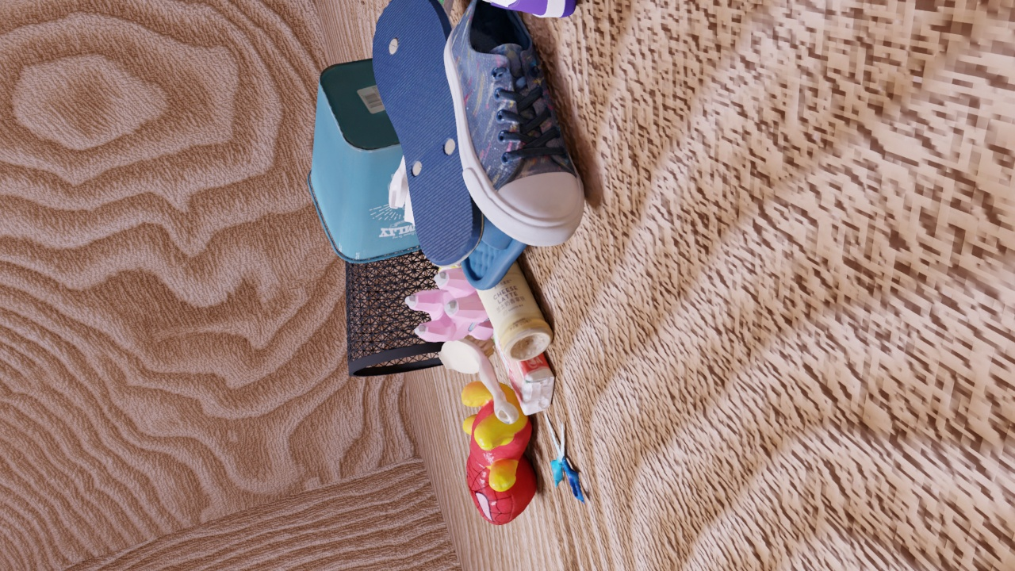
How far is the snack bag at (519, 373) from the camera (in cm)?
85.4
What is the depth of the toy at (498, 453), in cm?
101.0
